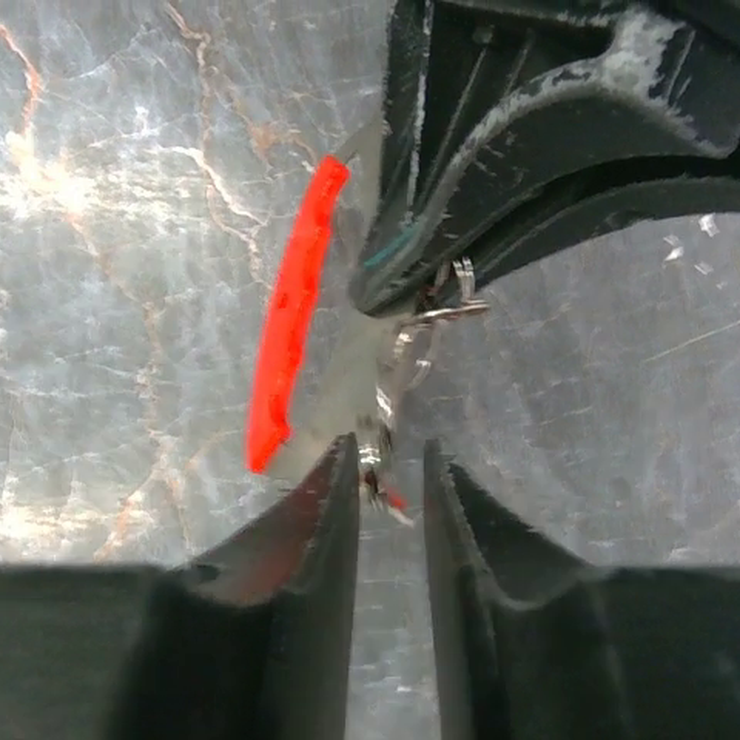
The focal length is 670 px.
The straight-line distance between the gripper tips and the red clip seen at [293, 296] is 9 cm.
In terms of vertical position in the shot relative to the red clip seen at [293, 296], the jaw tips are further down.
